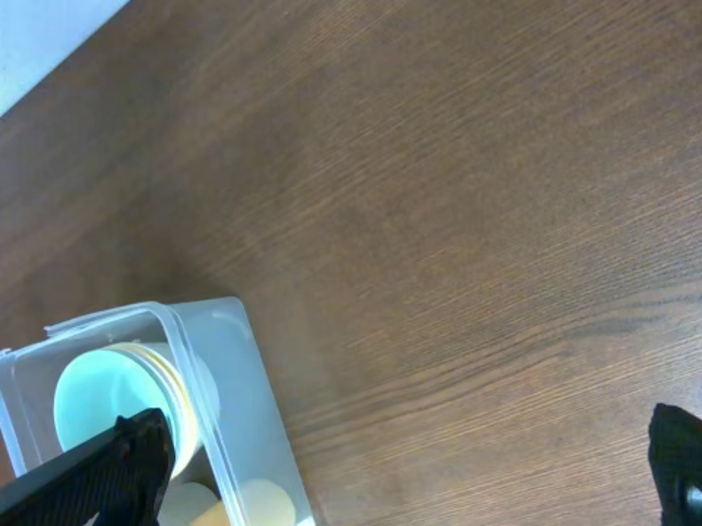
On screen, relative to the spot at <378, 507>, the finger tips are higher.
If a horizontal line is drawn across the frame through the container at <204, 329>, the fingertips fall below it.
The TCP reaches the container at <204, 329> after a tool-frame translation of 5.5 in to the left, 4.5 in down and 8.4 in forward.
